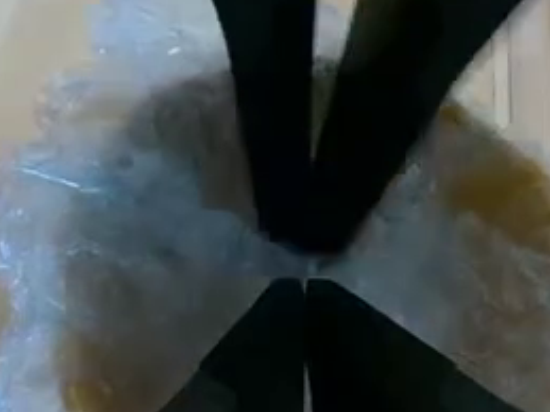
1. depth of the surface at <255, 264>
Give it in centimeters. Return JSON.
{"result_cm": 12.5}
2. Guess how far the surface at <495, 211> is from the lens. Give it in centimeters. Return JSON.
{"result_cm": 14.0}
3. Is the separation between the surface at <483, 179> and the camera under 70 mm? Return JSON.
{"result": false}
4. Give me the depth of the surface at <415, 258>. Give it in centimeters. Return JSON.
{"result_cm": 13.2}
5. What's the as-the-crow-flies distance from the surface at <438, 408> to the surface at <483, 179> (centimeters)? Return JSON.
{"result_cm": 8.4}
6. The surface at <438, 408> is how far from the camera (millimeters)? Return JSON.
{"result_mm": 66}
